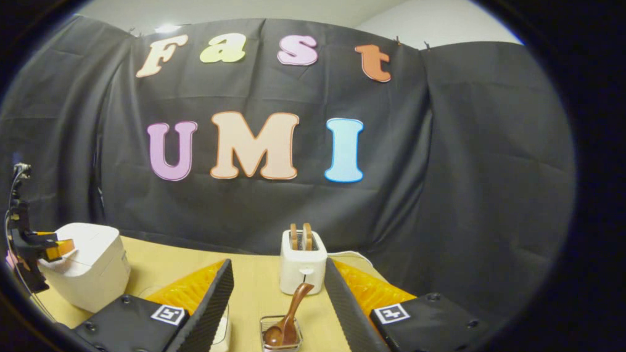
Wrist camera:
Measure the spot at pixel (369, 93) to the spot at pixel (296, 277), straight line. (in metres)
~0.921 metres.

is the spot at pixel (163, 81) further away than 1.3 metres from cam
No.

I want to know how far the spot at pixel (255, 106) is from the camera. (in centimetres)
~77.4 centimetres.

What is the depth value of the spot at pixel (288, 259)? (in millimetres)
~481 millimetres.

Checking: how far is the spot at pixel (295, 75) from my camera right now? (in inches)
~31.8 inches.

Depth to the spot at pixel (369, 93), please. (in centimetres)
~86.7 centimetres.

